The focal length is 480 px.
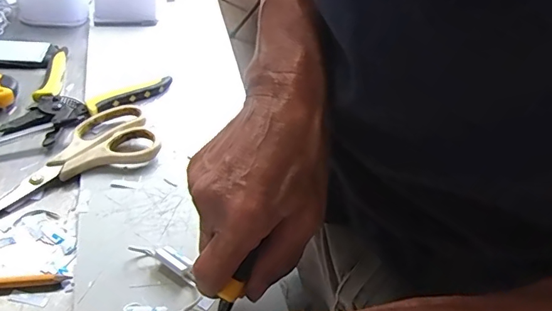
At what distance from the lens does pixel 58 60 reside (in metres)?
0.511

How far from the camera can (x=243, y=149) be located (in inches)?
10.87

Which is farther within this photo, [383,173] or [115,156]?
[115,156]

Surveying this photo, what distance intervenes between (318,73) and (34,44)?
15.80 inches

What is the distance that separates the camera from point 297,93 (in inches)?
11.20

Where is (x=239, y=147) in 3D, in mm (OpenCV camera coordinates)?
(-21, -5, 278)

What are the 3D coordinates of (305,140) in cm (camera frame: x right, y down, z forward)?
(1.6, -0.9, 27.7)

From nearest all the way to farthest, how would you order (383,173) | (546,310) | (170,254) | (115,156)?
(546,310)
(383,173)
(170,254)
(115,156)

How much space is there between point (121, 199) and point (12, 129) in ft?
0.449

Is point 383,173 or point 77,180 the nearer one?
point 383,173

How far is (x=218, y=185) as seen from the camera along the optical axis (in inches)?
10.49

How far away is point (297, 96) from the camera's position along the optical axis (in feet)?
0.931

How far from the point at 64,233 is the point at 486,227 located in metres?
0.281

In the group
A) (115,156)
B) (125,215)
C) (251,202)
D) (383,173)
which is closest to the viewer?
(251,202)

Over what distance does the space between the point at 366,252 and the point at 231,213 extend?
195mm

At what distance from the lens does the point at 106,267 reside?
1.072 ft

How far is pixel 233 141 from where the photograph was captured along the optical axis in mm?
284

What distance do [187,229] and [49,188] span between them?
0.121m

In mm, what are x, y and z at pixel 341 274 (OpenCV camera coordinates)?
(55, 101, 417)

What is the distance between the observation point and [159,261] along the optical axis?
339 millimetres

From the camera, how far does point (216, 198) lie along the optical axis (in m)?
0.262

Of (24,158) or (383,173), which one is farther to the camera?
(24,158)

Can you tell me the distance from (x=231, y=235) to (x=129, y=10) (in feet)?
1.496
